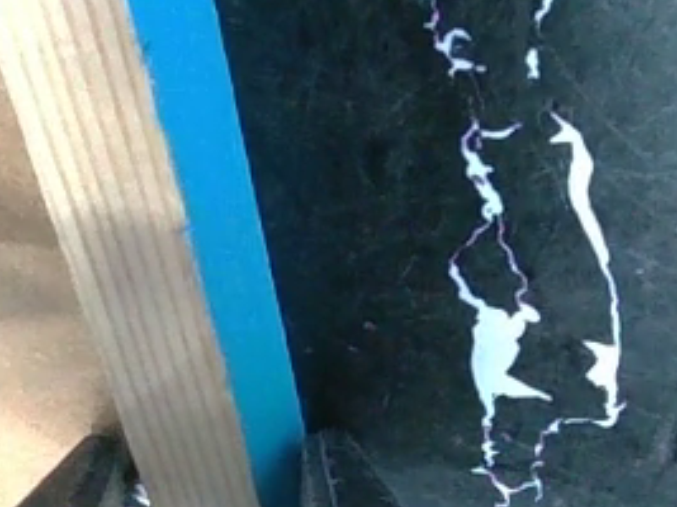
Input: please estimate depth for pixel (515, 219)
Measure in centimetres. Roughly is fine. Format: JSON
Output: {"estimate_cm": 12}
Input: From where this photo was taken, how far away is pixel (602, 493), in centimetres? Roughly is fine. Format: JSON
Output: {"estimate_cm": 15}
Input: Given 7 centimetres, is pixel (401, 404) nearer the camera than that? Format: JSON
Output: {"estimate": false}
